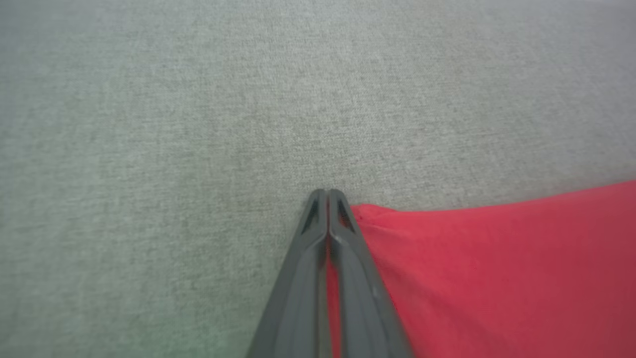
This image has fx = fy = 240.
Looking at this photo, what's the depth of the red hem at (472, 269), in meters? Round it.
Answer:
roughly 0.09 m
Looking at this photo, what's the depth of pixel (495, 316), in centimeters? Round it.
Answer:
roughly 9 cm
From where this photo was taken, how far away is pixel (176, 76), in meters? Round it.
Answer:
roughly 0.10 m
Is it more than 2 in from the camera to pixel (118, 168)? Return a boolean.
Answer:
true
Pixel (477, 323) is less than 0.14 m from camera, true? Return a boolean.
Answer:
true
